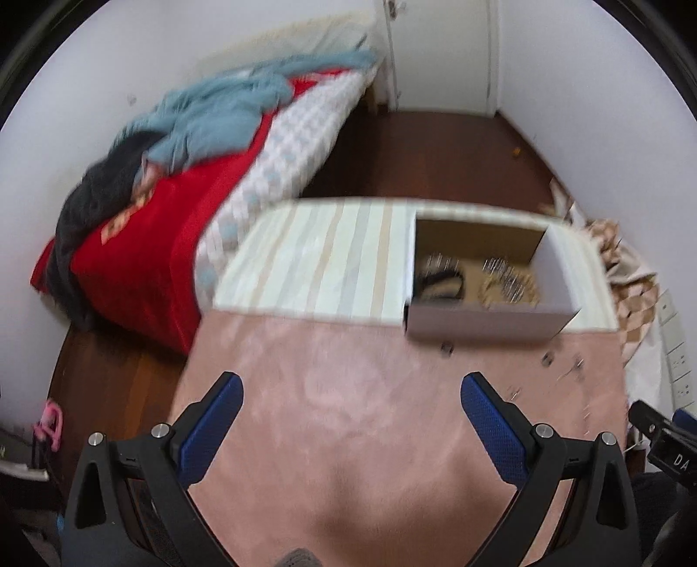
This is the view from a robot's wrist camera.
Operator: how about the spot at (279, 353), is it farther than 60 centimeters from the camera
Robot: No
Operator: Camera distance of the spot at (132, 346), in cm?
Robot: 86.3 centimeters
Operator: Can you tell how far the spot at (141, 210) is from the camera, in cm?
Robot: 47.4 centimeters
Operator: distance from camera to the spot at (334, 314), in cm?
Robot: 31.1 centimeters
